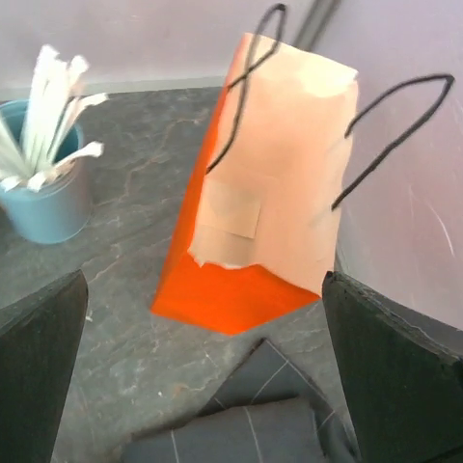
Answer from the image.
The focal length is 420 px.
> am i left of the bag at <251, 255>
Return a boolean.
True
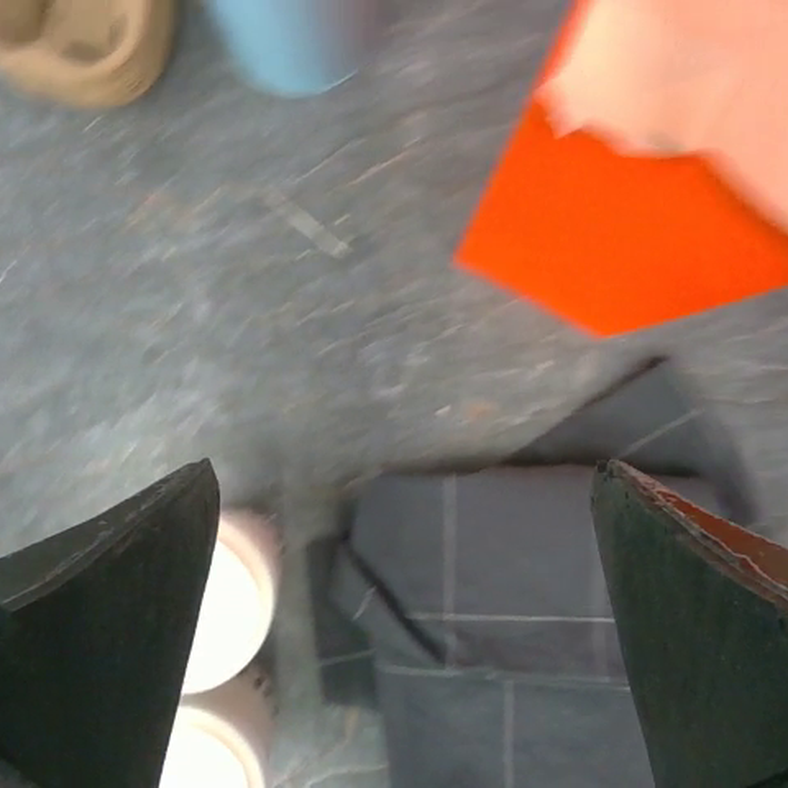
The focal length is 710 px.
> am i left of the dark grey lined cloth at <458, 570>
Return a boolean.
True
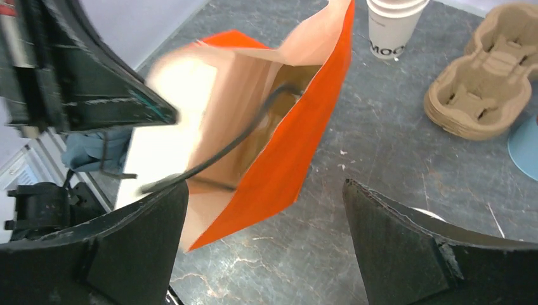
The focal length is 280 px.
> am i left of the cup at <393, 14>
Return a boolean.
True
